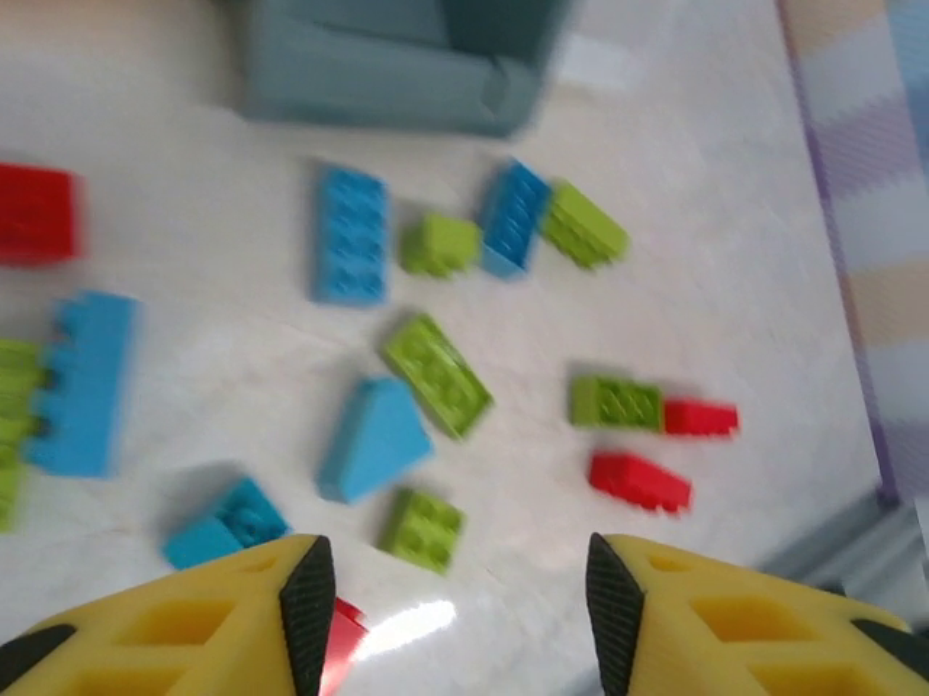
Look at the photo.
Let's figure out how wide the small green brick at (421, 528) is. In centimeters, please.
3.5 cm
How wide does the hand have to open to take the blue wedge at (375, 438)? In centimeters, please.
I'd estimate 4.7 cm.
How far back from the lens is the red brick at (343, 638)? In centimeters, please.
It's roughly 22.7 cm from the lens.
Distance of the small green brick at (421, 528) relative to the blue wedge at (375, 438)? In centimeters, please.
About 5.3 cm, straight-line.
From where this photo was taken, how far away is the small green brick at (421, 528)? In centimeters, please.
About 26.7 cm from the camera.
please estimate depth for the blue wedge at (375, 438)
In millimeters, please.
Estimated at 248 mm.
